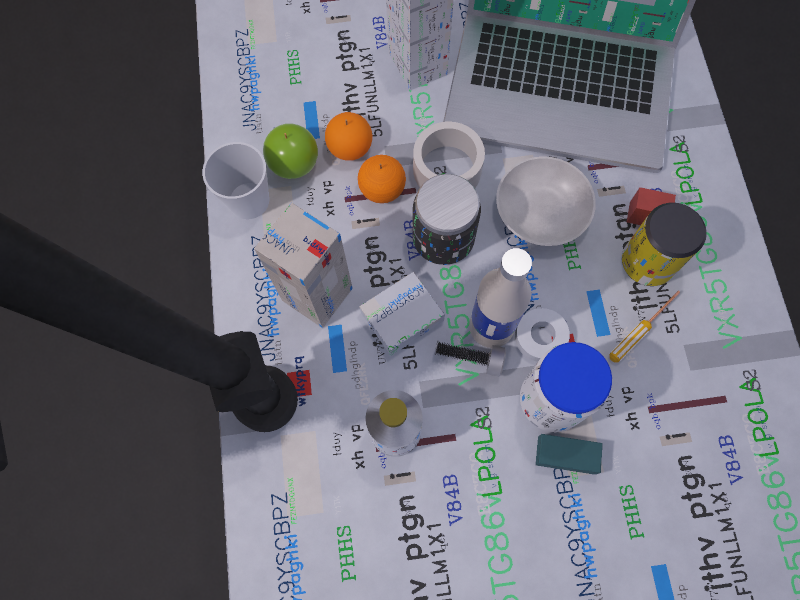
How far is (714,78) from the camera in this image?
1.892 m

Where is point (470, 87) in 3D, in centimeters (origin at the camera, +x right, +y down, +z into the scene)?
(10.4, -31.3, 104.3)

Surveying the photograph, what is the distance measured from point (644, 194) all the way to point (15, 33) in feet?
6.006

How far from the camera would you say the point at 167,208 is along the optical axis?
5.876ft

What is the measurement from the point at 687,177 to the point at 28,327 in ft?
4.889

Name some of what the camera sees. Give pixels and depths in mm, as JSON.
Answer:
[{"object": "screwdriver", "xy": [635, 336], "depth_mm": 916}, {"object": "bottle", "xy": [394, 422], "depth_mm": 755}]

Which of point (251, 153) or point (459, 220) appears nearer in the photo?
point (459, 220)

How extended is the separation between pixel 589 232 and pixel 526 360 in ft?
0.675

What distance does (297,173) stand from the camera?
97.3 cm

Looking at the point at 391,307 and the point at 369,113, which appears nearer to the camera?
the point at 391,307

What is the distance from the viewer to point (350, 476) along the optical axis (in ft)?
2.886

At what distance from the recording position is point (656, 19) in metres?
1.032

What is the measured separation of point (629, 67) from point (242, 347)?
715 mm

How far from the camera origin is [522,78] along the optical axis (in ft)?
3.434

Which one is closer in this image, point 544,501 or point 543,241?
point 544,501

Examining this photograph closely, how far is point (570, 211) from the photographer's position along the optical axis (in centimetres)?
98.4

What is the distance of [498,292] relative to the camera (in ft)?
2.531

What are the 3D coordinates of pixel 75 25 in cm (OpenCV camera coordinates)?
(-90.5, -76.6, 197.4)
